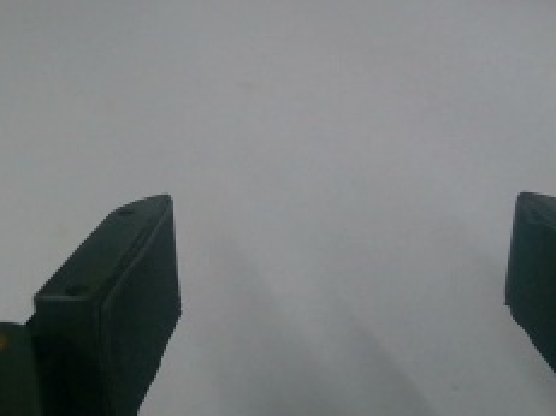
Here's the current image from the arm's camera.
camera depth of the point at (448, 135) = 18.0 cm
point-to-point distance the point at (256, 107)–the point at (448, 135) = 7.1 cm
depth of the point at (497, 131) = 18.0 cm
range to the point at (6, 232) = 16.8 cm
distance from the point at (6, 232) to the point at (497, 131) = 16.6 cm
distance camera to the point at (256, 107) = 19.6 cm
